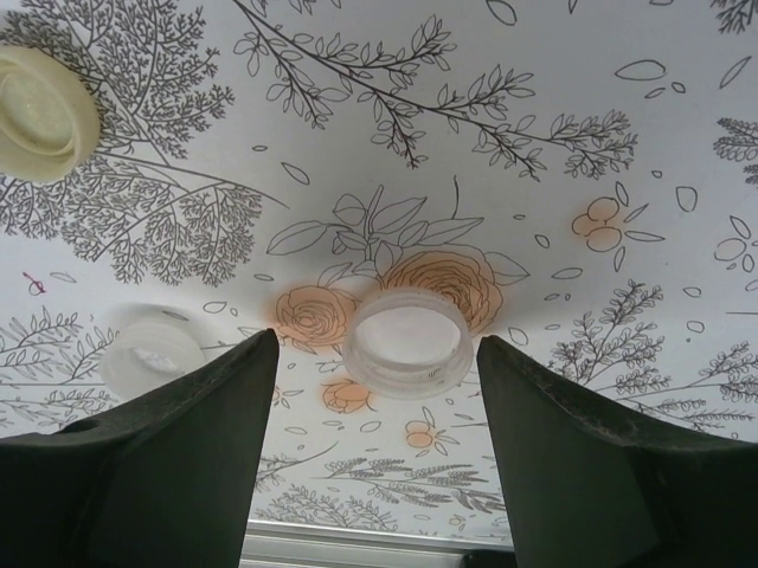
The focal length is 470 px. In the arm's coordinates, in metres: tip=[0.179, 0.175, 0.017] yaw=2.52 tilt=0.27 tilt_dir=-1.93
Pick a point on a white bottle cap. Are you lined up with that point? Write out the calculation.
White bottle cap: pixel (406, 341)
Going straight down, the gripper lands at: (377, 326)
Offset right in the image ~ 0.010 m
Offset up in the image ~ -0.007 m
Image right, in the arm's axes = (cos(yaw), sin(yaw)) = (cos(2.52), sin(2.52)) = (-0.813, 0.582)
Image up, in the arm's axes = (-sin(yaw), cos(yaw)) = (-0.582, -0.813)
Move = offset right * image right + offset up * image up = 0.010 * (-0.813, 0.582) + (-0.007) * (-0.582, -0.813) = (-0.004, 0.012) m
Target = tip + move = (0.179, 0.175) + (-0.004, 0.012) = (0.175, 0.187) m
Distance to move = sqrt((-0.004)**2 + 0.012**2) = 0.013 m
Lined up (within 0.02 m)? 0.013 < 0.02, so yes
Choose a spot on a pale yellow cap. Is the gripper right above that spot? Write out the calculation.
Pale yellow cap: pixel (42, 113)
Going straight down, the gripper lands at: (377, 326)
Offset right in the image ~ -0.086 m
Offset up in the image ~ 0.069 m
Image right, in the arm's axes = (cos(yaw), sin(yaw)) = (cos(2.52), sin(2.52)) = (-0.813, 0.582)
Image up, in the arm's axes = (-sin(yaw), cos(yaw)) = (-0.582, -0.813)
Move = offset right * image right + offset up * image up = -0.086 * (-0.813, 0.582) + 0.069 * (-0.582, -0.813) = (0.030, -0.106) m
Target = tip + move = (0.179, 0.175) + (0.030, -0.106) = (0.209, 0.069) m
Distance to move = sqrt(0.030**2 + (-0.106)**2) = 0.110 m
Lined up (within 0.02 m)? 0.110 >= 0.02, so no
